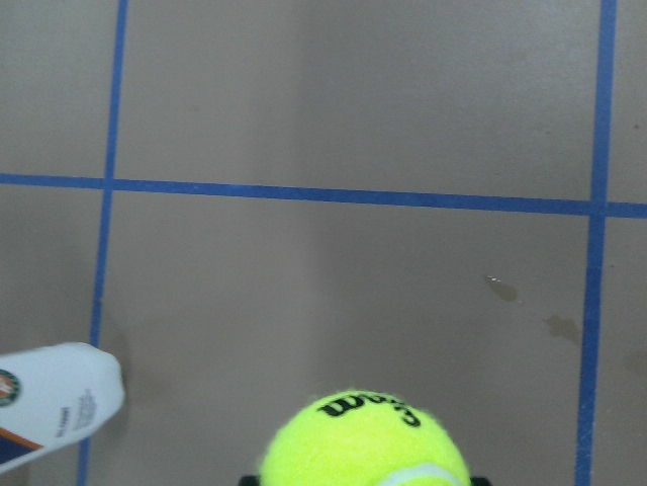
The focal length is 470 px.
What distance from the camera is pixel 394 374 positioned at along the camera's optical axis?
1.140ft

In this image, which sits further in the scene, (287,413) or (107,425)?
(107,425)

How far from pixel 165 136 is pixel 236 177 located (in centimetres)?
7.9

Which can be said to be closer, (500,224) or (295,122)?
(500,224)

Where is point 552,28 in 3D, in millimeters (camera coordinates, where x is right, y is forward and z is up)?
(163, 332, 151)

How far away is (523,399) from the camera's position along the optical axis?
324 mm

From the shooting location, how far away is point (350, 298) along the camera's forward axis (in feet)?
1.178

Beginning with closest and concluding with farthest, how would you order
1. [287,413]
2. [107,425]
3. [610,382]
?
[610,382] < [287,413] < [107,425]

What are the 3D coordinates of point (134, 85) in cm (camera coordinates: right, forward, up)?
(-17.0, 42.0, 14.0)

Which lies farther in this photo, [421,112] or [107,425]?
[107,425]

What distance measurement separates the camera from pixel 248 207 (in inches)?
15.15

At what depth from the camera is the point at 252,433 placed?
1.224 ft

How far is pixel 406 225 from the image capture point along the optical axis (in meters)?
0.351

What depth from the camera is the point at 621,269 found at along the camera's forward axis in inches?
12.32

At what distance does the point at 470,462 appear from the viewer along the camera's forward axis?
33.1 centimetres

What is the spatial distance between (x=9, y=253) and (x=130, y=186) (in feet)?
0.481

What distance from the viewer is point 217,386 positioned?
383 millimetres

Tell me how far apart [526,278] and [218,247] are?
23.9 cm

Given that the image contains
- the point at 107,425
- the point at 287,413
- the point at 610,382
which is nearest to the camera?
the point at 610,382

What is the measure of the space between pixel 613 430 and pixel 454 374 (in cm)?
10.7

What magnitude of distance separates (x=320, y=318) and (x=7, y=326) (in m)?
0.309

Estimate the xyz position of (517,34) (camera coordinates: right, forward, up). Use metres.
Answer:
(0.140, 0.338, 0.150)

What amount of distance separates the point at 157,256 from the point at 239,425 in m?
0.158
